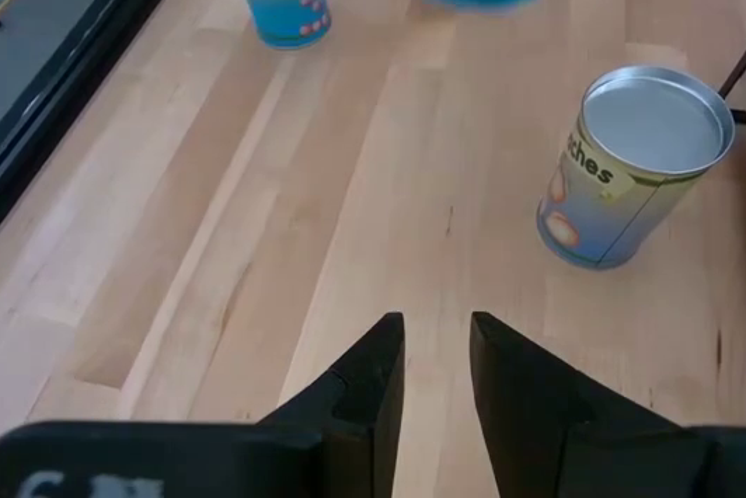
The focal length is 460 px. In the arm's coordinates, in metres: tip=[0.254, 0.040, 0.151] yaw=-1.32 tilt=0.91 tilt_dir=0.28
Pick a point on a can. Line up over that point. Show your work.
Can: pixel (651, 135)
Going straight down, the gripper lands at: (422, 441)
Gap right in the picture ≈ 0.108 m
Gap up in the picture ≈ 0.114 m
Picture right, in the arm's axes = (cos(yaw), sin(yaw)) = (cos(-1.32), sin(-1.32)) = (0.248, -0.969)
Picture up, in the arm's axes = (-sin(yaw), cos(yaw)) = (0.969, 0.248)
Move = gap right · picture right + gap up · picture up = 0.108 · (0.248, -0.969) + 0.114 · (0.969, 0.248) = (0.137, -0.076) m
Target = tip + move = (0.254, 0.040) + (0.137, -0.076) = (0.391, -0.036) m
Length of the move = √(0.137² + (-0.076)²) = 0.157 m
Lined up to begin with (within 0.02 m)? 0.157 ≥ 0.02, so no
